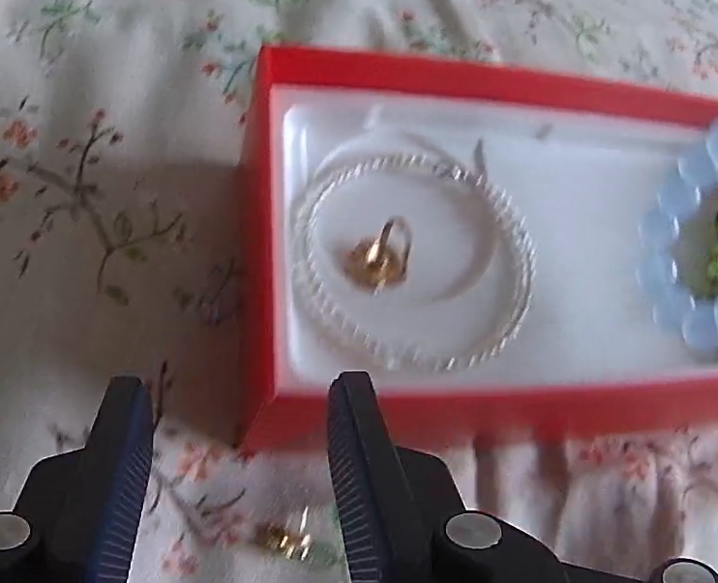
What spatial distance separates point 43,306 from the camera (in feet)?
0.59

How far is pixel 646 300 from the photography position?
19.5cm

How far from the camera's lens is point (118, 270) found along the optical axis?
0.628ft

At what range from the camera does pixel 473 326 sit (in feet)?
0.59

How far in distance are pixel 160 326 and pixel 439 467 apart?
11.4cm

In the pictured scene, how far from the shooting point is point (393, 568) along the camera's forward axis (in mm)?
78

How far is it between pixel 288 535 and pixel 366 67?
12.4 centimetres

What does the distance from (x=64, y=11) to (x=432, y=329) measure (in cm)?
17.0

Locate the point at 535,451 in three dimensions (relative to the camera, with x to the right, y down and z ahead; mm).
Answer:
(54, 49, 207)

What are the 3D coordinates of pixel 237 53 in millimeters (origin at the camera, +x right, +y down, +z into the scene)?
(-41, -82, 233)

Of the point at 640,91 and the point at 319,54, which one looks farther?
the point at 640,91

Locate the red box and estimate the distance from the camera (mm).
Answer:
(536, 407), 160 mm

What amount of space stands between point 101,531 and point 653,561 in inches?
7.05

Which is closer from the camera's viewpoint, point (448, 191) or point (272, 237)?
point (272, 237)

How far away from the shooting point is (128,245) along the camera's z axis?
196 millimetres

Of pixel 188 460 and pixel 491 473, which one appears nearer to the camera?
pixel 188 460

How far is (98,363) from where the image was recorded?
178 mm

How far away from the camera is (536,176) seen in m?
0.20
